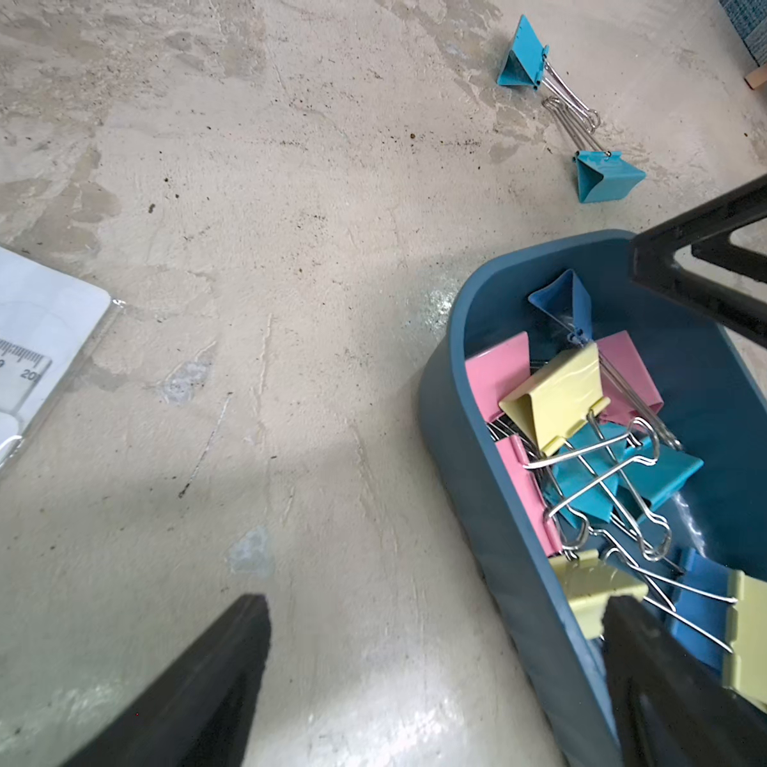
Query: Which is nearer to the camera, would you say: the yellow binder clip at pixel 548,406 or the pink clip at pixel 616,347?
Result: The yellow binder clip.
